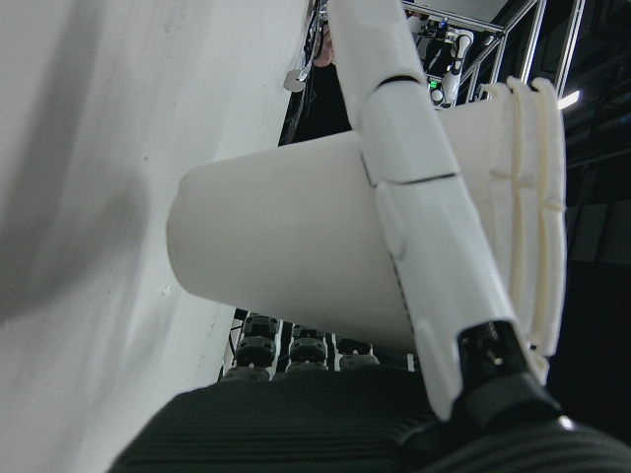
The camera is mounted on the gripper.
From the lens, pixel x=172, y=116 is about 0.21 meters away.
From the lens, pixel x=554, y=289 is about 0.09 meters away.
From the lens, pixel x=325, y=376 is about 0.10 meters away.
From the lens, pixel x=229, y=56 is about 0.27 meters away.
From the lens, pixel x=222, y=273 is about 0.14 meters away.
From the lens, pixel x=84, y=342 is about 0.18 meters away.
